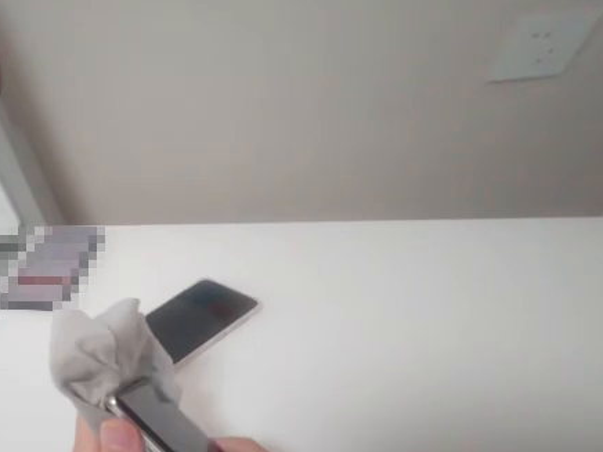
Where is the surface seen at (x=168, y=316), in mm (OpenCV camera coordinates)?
(-109, 102, 380)

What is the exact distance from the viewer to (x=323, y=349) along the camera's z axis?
0.385 m

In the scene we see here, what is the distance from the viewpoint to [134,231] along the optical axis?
507mm

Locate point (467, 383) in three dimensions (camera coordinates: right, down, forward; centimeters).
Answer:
(12.4, 16.2, 38.7)

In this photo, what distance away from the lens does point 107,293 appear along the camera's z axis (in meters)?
0.438

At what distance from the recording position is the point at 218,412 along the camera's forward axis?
1.006ft

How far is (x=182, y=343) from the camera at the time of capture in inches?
14.04

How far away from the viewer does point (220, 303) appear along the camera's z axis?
0.402 meters

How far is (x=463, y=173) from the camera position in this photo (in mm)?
903

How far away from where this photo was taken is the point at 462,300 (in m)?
0.477

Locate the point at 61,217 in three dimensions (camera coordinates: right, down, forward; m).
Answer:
(-0.446, -0.043, 0.802)

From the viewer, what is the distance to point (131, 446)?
0.153 meters
